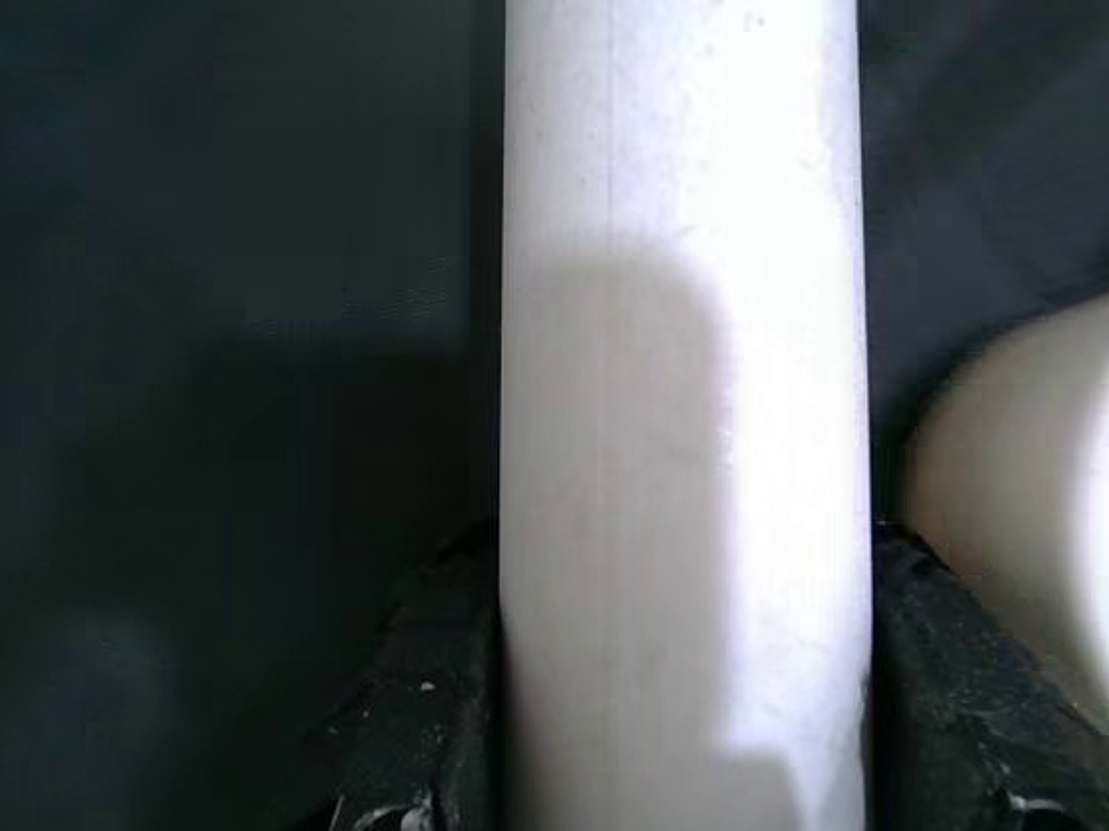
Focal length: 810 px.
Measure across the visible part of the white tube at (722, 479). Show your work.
Actual size ≈ 3.5 cm
Endpoints: (502, 479), (866, 479)
Apparent size = 866 - 502 = 364 px
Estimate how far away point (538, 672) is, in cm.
7.4
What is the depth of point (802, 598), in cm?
7.0
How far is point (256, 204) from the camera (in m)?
0.116
